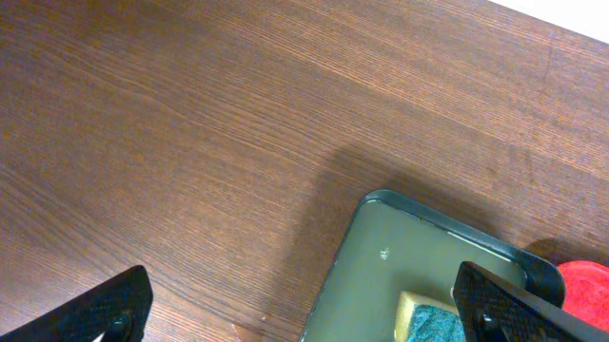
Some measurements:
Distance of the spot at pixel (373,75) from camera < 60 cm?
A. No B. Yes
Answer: B.
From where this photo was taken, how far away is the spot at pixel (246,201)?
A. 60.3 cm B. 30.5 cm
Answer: B.
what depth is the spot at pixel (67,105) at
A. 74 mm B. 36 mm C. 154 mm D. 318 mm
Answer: D.
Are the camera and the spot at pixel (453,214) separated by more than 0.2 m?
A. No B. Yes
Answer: B.
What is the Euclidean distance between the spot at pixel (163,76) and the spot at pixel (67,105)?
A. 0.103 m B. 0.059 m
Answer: A.
